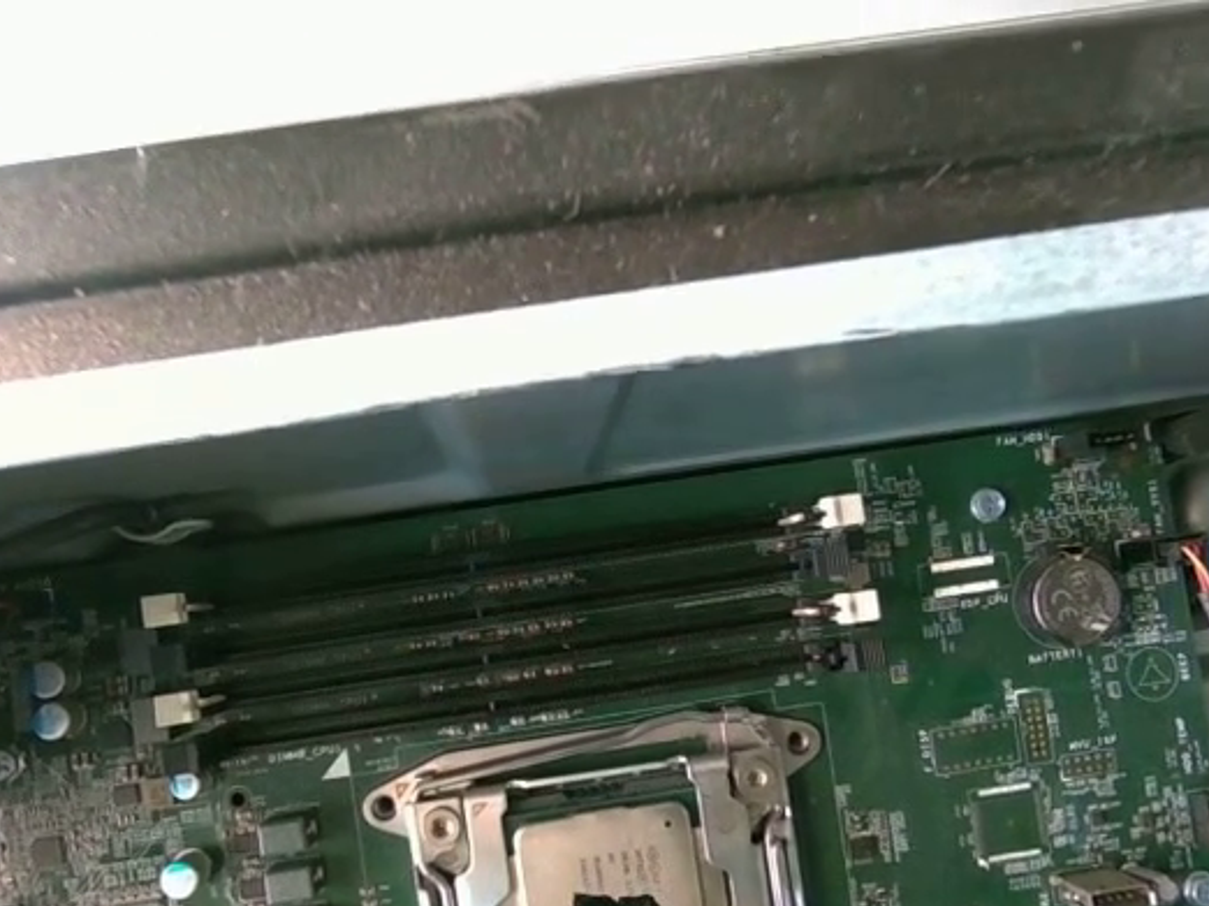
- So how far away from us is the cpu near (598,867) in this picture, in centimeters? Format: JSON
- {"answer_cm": 20}
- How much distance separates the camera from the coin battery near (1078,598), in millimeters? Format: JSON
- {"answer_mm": 204}
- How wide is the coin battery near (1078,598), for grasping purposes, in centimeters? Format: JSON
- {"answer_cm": 2}
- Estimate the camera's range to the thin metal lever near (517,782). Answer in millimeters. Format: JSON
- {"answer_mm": 201}
